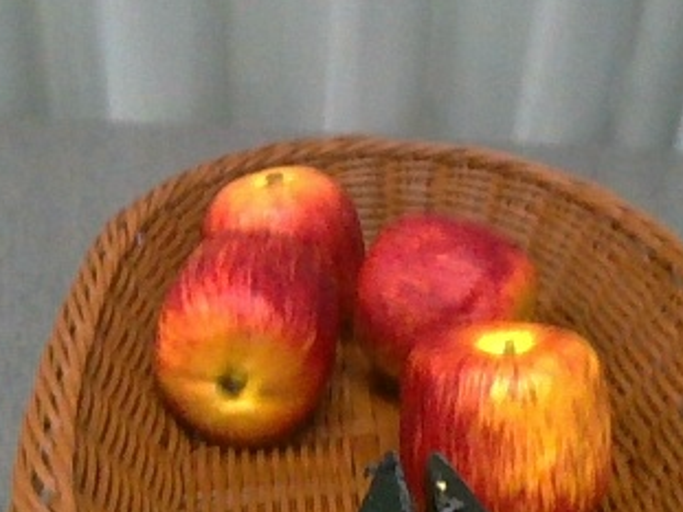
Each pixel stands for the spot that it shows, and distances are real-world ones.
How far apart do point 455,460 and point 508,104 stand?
450 mm

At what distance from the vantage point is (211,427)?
0.996ft

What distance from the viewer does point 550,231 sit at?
404 mm

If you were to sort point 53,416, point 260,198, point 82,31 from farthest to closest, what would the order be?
1. point 82,31
2. point 260,198
3. point 53,416

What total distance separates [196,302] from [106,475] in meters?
0.07

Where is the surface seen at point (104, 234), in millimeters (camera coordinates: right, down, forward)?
(-94, -8, 344)

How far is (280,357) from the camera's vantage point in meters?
0.29

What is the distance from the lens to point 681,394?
31.2cm

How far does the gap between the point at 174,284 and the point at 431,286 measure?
0.293ft

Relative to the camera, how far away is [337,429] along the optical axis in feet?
1.08

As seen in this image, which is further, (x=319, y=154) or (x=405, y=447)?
(x=319, y=154)

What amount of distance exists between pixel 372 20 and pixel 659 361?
36.6 cm

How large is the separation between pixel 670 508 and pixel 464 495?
232mm

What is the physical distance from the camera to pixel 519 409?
246mm

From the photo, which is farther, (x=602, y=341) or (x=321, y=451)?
(x=602, y=341)

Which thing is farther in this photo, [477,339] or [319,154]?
[319,154]

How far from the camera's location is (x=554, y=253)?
1.316 feet

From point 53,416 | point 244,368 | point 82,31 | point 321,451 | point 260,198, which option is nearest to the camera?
point 53,416

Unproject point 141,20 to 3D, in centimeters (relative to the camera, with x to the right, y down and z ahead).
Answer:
(-14.1, -16.5, 61.8)

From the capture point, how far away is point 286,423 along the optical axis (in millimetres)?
305

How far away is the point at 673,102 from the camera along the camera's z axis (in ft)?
2.16

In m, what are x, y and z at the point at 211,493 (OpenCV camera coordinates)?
(-0.044, 0.080, 0.293)

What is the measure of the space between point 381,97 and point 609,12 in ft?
0.56
